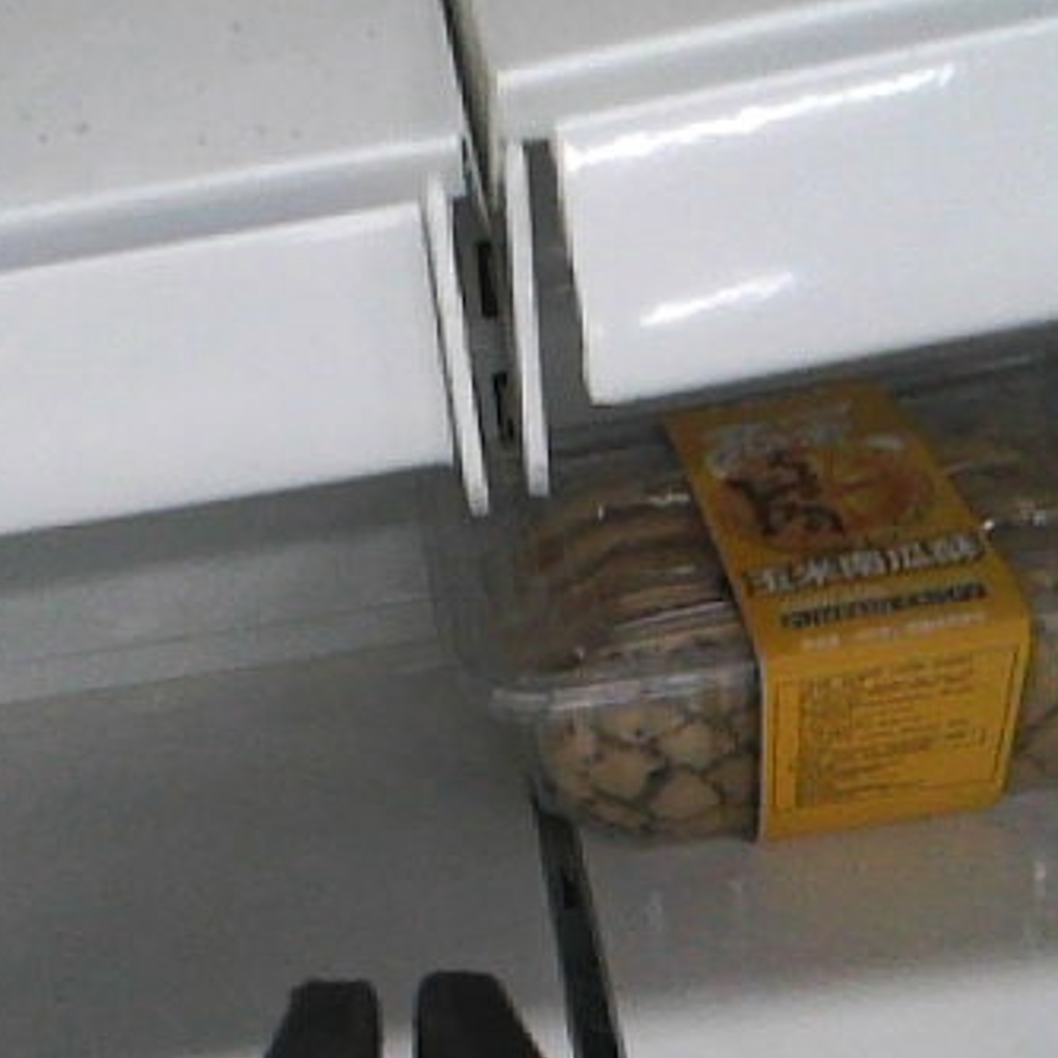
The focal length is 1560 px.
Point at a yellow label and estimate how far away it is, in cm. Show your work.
Pixel: (882, 609)
Endpoints: (747, 629), (1010, 569)
Size in pixels = sqrt((1010 - 747)**2 + (629 - 569)**2) = 270 px
Real size ~ 7.4 cm
Depth = focal length * real size / size in pixels = 1560 * 7.4 / 270 = 42.8 cm
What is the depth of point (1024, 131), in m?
0.153
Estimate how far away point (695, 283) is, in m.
0.158
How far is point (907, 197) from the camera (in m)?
0.155
